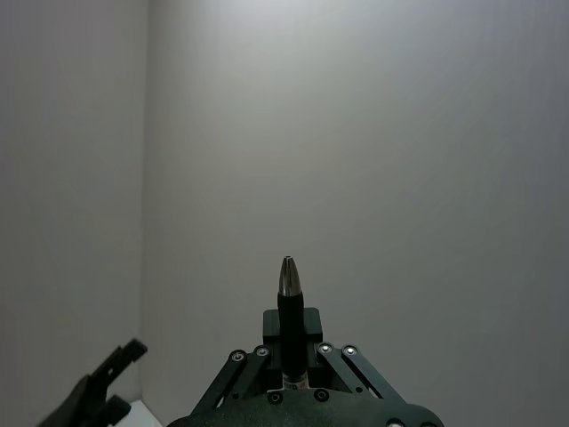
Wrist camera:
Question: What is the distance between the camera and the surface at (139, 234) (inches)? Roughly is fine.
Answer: Somewhere near 35 in.

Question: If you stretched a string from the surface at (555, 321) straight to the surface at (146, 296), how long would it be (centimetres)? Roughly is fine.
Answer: roughly 83 cm

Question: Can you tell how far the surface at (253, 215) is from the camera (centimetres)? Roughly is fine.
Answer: That's 56 cm.

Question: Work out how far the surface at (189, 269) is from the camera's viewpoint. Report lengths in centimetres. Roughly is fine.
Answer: 72 cm from the camera.

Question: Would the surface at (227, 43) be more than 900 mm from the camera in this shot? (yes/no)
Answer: no

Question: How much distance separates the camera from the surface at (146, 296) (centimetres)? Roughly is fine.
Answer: It's 88 cm away.

